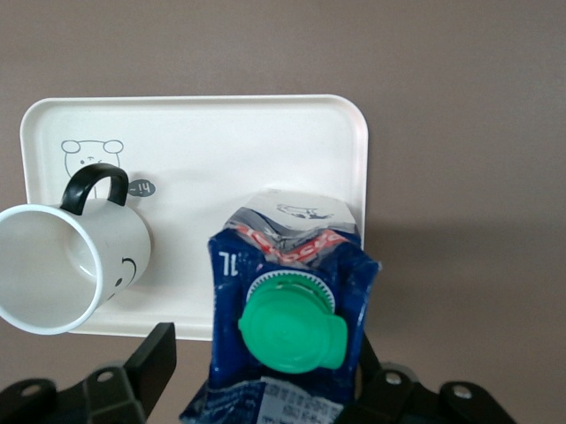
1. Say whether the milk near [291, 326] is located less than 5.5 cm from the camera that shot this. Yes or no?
No.
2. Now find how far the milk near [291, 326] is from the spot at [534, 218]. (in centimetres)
28.7 cm.
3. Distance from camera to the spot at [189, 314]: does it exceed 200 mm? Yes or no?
Yes.
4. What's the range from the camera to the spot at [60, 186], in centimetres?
32.1 cm.
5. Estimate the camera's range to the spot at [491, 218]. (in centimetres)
29.4 cm.
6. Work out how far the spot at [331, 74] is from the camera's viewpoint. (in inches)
11.3 in.
